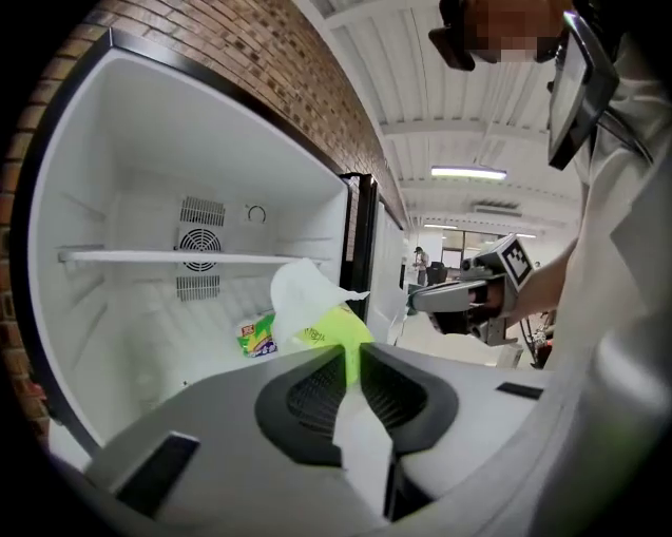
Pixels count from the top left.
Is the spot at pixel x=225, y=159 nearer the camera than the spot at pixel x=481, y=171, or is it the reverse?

the spot at pixel x=225, y=159

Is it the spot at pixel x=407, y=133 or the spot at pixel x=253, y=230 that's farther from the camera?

the spot at pixel x=407, y=133

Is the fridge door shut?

No, the fridge door is open.

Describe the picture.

A gripper holds a green and white item in front of an open, mostly empty white fridge beside a brick wall, with a person holding another gripper device on the right.

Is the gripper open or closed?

The gripper is closed on a green and white item.

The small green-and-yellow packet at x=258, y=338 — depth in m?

0.353 meters

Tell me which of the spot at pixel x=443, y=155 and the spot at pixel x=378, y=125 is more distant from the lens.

the spot at pixel x=443, y=155

